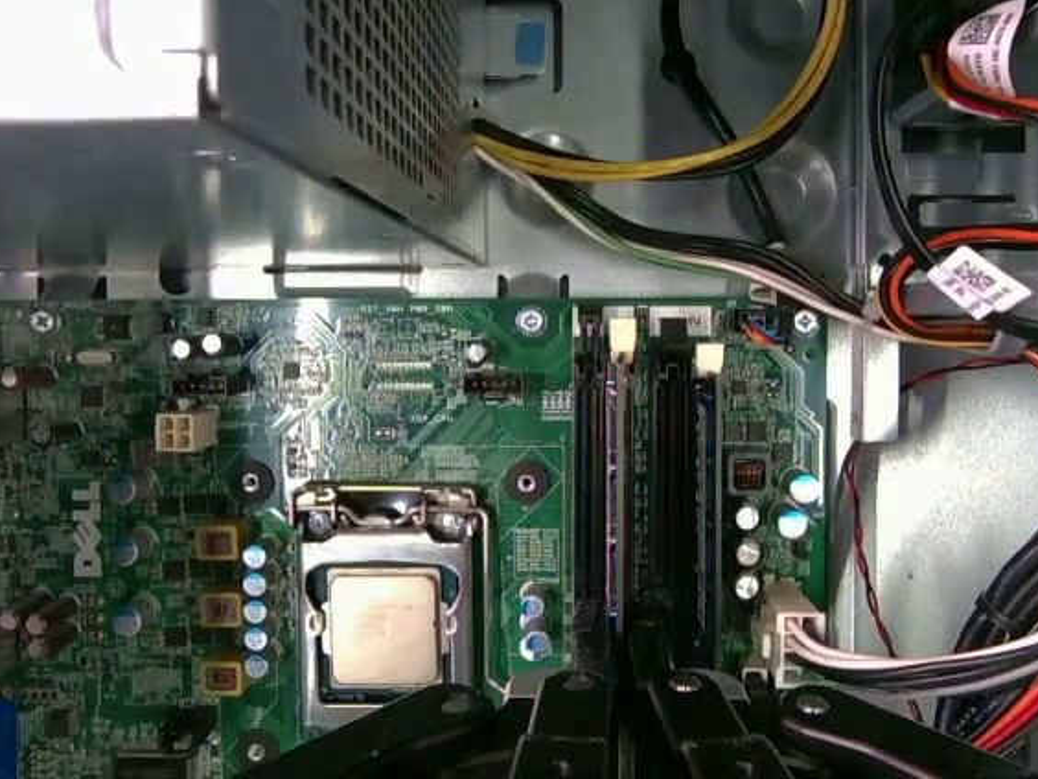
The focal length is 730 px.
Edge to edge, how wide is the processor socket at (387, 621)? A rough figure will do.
approximately 3 cm
